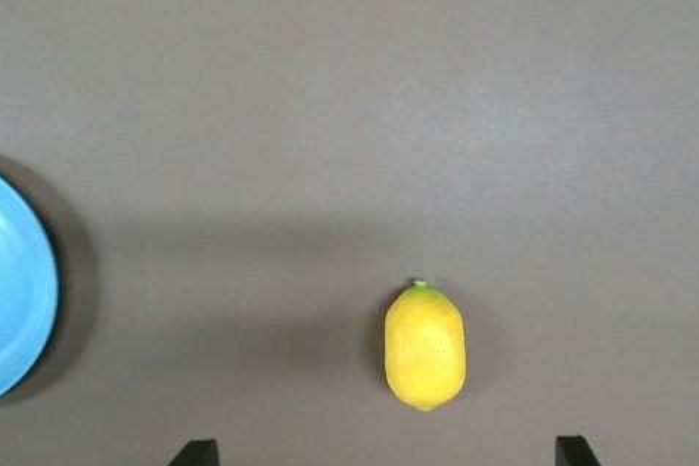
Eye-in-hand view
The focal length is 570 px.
The distance separating the lemon from the fingertips is 22 cm.
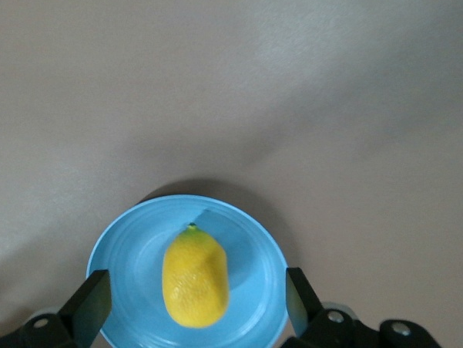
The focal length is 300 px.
The distance separating the yellow lemon from the fingertips is 9 cm.
